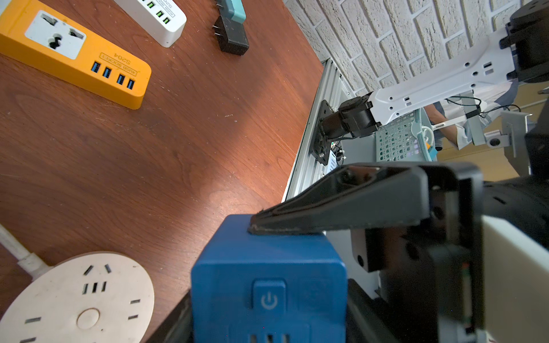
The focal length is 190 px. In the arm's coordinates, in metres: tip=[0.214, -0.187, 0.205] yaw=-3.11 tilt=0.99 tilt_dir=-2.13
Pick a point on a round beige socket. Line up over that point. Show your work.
Round beige socket: at (74, 300)
Where the gripper would land: (271, 282)
Gap right in the image ≈ -0.078 m
Gap up in the image ≈ -0.028 m
Image right, in the arm's axes = (cos(yaw), sin(yaw)) = (cos(-3.11), sin(-3.11)) = (-1.000, -0.032)
Image up, in the arm's axes = (-sin(yaw), cos(yaw)) = (0.032, -1.000)
Move = gap right × image right + gap up × image up = -0.078 × (-1.000, -0.032) + (-0.028) × (0.032, -1.000) = (0.077, 0.030) m
Target = tip + move = (0.214, -0.187) + (0.077, 0.030) = (0.291, -0.157) m
Length of the move = √(0.077² + 0.030²) = 0.083 m
Lined up before moving (within 0.02 m)? 0.083 ≥ 0.02, so no
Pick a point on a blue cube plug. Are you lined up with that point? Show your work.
Blue cube plug: at (268, 284)
Where the gripper would land: (271, 282)
Gap right in the image ≈ -0.020 m
Gap up in the image ≈ 0.005 m
Image right, in the arm's axes = (cos(yaw), sin(yaw)) = (cos(-3.11), sin(-3.11)) = (-1.000, -0.032)
Image up, in the arm's axes = (-sin(yaw), cos(yaw)) = (0.032, -1.000)
Move = gap right × image right + gap up × image up = -0.020 × (-1.000, -0.032) + 0.005 × (0.032, -1.000) = (0.020, -0.004) m
Target = tip + move = (0.214, -0.187) + (0.020, -0.004) = (0.234, -0.191) m
Length of the move = √(0.020² + (-0.004)²) = 0.02040 m
Lined up (within 0.02 m)? 0.02040 ≥ 0.02, so no
